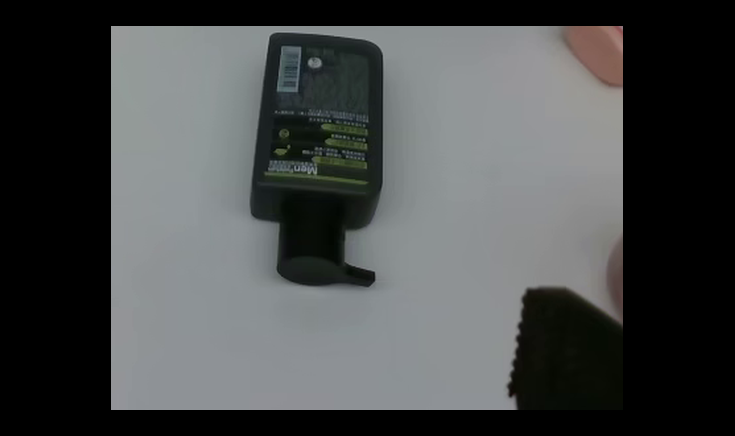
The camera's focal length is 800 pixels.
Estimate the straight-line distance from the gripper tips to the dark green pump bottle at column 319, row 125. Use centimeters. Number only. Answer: 28
